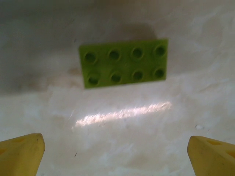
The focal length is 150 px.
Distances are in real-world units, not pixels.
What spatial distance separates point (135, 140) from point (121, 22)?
0.12m

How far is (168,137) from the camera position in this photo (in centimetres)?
15.8

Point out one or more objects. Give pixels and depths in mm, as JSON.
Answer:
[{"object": "lime green lego", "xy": [124, 63], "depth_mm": 102}]

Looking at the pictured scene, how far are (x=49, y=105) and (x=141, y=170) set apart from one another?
0.13m

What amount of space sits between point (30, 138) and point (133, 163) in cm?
12.3

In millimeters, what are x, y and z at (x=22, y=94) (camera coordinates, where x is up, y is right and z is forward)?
(-5, -79, 122)

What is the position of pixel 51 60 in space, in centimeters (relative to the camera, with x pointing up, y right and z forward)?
(2.3, -5.1, 11.5)

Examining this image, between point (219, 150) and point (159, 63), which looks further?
point (159, 63)

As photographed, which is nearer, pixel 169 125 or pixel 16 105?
pixel 16 105

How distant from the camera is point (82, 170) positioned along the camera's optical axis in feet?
0.52

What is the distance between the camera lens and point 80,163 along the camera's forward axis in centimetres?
15.6

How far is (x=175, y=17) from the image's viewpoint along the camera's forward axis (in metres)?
0.12

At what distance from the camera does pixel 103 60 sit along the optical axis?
100 millimetres

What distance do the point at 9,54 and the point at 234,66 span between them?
198 millimetres

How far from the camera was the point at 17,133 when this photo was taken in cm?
13.4

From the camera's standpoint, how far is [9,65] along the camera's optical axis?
0.11m

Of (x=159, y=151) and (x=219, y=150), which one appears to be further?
(x=159, y=151)

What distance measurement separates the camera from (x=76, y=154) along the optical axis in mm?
151
